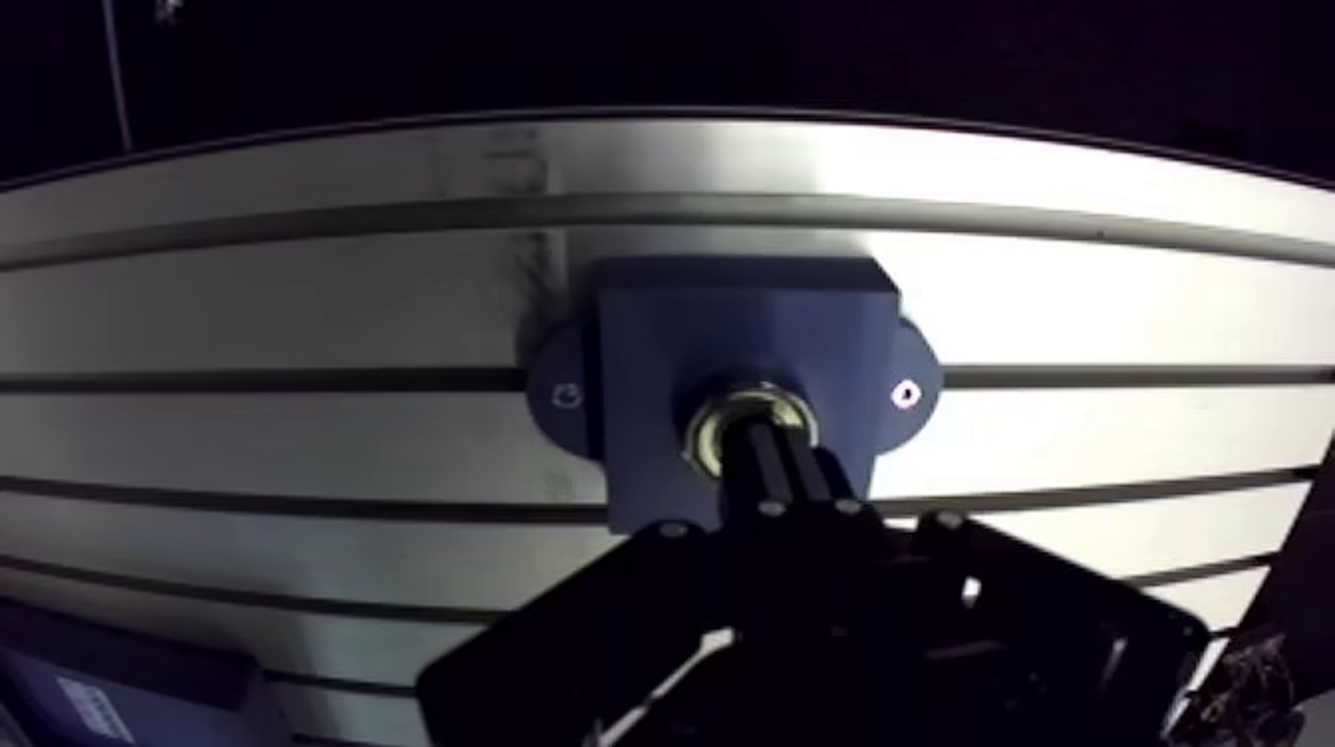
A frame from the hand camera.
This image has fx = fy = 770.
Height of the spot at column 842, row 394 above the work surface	1 inch
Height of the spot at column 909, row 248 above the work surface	0 inches
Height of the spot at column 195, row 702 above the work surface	1 inch
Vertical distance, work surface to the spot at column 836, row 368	1 inch
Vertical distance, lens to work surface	8 inches
